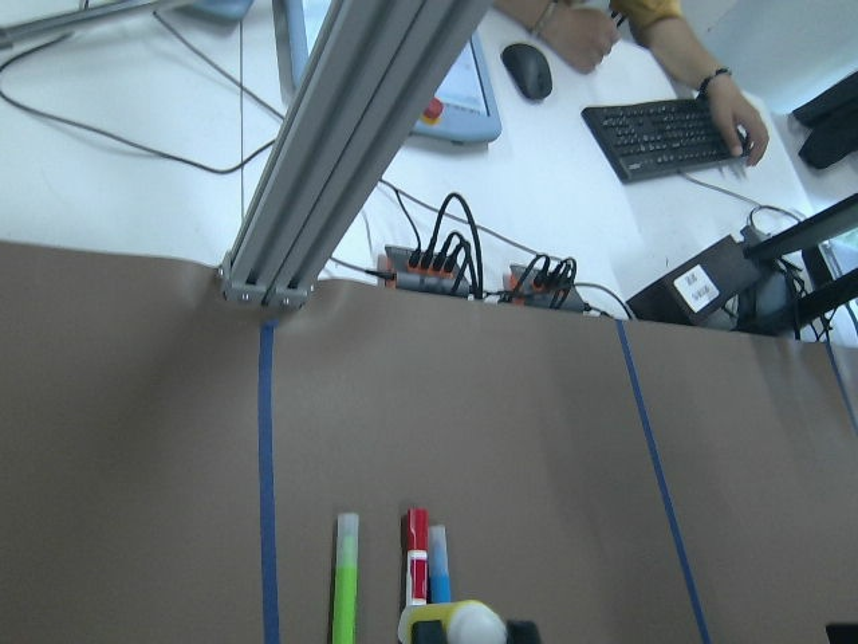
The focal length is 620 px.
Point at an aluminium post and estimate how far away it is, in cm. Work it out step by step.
Position in the image: (350, 149)
Edge pixels: (290, 106), (386, 166)
Span in the image = sqrt((386 - 290)^2 + (166 - 106)^2) = 113 px
Actual span ≈ 6.6 cm
Distance = focal length * actual span / span in the image = 620 * 6.6 / 113 = 36.2 cm
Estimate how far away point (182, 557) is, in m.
0.401
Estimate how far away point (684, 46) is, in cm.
125.4
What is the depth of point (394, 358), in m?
0.545
